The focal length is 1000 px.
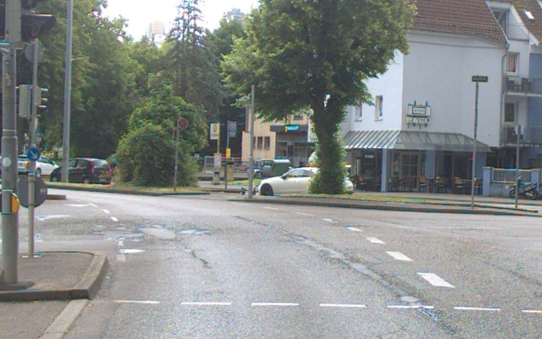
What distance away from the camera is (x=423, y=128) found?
2223 inches

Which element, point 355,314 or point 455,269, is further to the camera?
point 455,269

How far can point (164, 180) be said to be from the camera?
44.7m

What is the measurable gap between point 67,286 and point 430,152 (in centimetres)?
4718

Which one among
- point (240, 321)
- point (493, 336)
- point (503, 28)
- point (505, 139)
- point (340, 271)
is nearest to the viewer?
point (493, 336)

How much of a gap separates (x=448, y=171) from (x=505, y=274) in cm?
5214

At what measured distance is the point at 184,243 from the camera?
697 inches

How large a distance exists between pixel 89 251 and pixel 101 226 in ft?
18.7

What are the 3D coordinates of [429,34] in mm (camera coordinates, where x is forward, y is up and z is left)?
(56004, 7310, -8974)

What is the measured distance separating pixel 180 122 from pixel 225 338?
32815 mm

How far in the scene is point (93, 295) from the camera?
10.5 metres

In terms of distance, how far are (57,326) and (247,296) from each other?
2556mm

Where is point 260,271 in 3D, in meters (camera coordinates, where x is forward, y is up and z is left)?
(13.39, -1.28, 0.13)

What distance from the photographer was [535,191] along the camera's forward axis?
4870cm

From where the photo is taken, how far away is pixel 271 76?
37.7 metres

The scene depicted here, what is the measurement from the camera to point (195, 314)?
972 centimetres

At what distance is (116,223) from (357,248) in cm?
759

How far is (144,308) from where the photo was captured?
10088 millimetres

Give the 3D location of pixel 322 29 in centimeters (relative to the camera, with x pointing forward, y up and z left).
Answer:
(3777, 504, -191)

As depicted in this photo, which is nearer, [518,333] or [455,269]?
[518,333]

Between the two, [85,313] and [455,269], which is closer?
[85,313]

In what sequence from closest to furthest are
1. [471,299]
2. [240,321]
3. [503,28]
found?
1. [240,321]
2. [471,299]
3. [503,28]

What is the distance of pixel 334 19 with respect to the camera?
1409 inches
